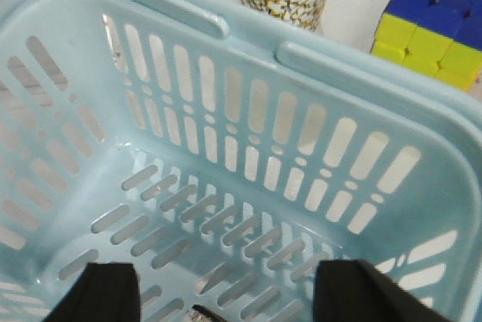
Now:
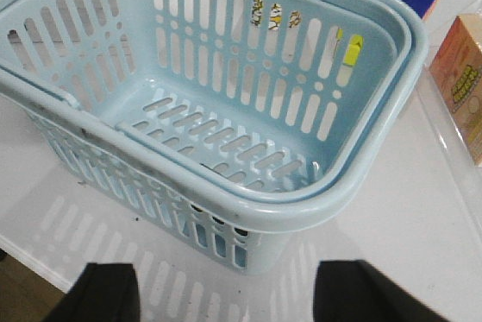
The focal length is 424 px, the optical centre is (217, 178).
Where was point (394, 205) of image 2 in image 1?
hidden
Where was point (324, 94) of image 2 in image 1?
[359, 194]
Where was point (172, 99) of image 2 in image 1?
[157, 168]
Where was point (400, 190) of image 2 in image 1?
hidden
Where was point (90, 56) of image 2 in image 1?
[38, 149]
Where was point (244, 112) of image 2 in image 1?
[250, 186]
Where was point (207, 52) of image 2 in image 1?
[195, 123]
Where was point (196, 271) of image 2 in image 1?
out of view
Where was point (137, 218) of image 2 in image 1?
out of view
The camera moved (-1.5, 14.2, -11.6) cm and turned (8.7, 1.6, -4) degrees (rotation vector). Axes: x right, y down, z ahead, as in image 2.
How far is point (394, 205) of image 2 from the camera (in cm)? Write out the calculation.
Same point in image 1: hidden, so can't triangulate
Estimated depth ≈ 44.5 cm
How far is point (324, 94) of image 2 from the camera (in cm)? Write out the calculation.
Same point in image 1: (359, 194)
Lens distortion: small
Corrected for the turn = (359, 194) rotated by (-8.7, -1.6, 4) degrees = (345, 269)
Parallax in y = 269 - 94 = 175 px
Pixels from centre = 269 - 178 = 91 px
Depth = (focal length · move down - pixels from centre · move ahead) / parallax = (424 · 14.2 - 91 · (-11.6)) / 175 = (6020.8 - (-1055.6)) / 175 = 7076.4 / 175 = 40.4 cm
